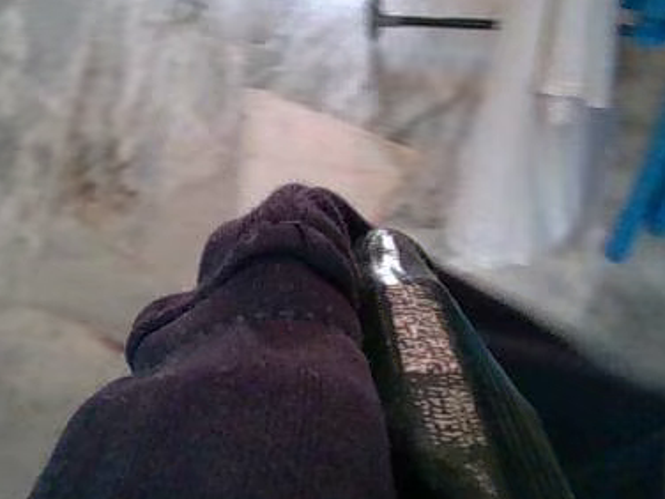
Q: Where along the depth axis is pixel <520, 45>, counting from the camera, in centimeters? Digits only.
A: 73.7
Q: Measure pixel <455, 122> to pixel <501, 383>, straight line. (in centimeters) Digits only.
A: 112.4
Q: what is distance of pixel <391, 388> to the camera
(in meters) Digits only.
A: 0.069
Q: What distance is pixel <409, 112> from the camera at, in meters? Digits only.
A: 1.184
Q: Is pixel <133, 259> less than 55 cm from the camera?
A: No
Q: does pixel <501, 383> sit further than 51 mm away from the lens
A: Yes
